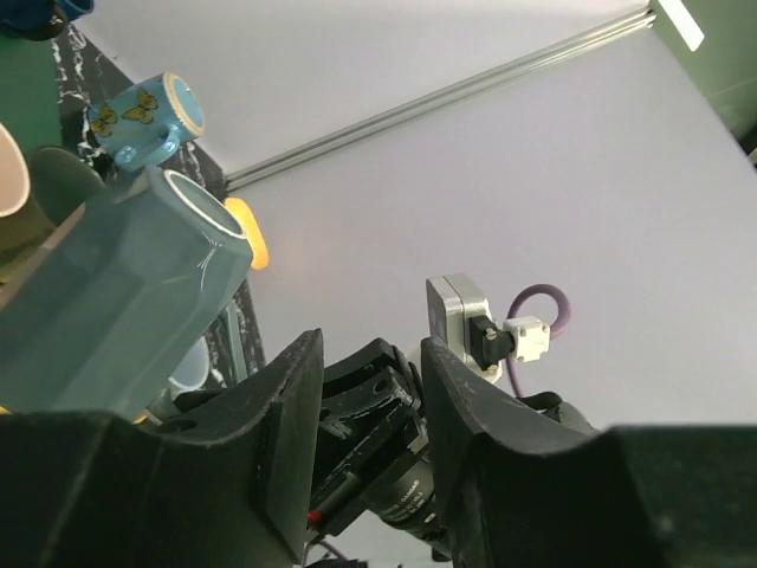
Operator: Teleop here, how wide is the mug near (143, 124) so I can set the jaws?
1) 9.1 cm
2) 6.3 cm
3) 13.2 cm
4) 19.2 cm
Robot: 3)
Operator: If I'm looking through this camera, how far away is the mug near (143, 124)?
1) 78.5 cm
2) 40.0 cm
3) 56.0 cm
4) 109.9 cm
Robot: 3)
